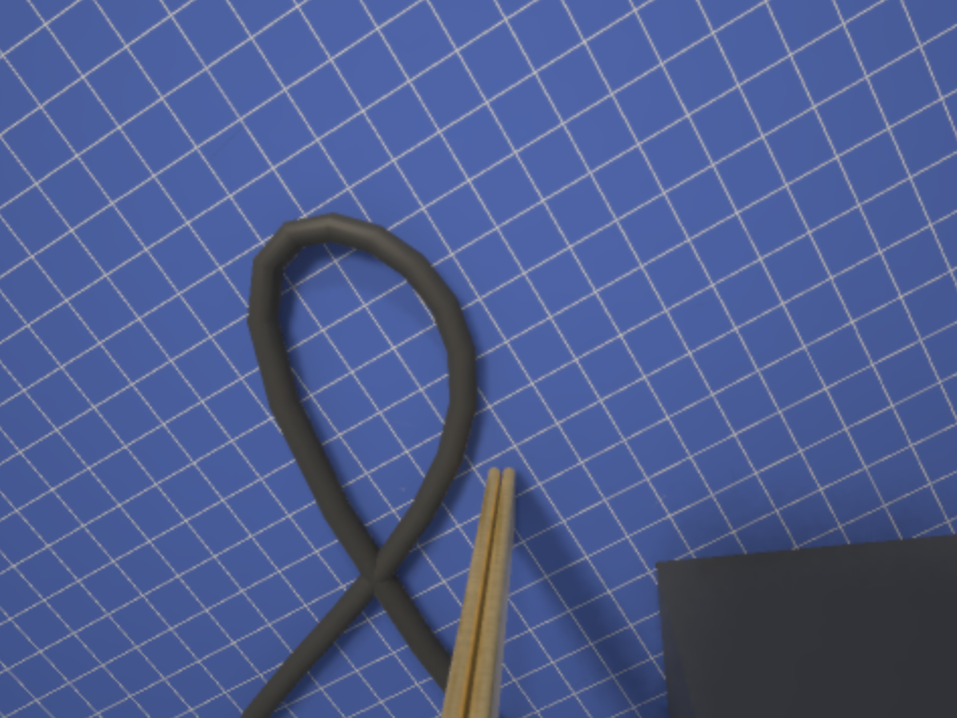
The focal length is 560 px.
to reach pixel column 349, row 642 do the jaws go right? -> no
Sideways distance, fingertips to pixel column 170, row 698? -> Compared with the fingertips, pixel column 170, row 698 sits off to the side by 98 millimeters to the left.
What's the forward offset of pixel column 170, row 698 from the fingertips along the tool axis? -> Projected onto the approach axis, the distance from the fingertips to pixel column 170, row 698 comes to 7 millimeters.
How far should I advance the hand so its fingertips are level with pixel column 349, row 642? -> To be level with pixel column 349, row 642, the gripper must still advance 6 millimeters.
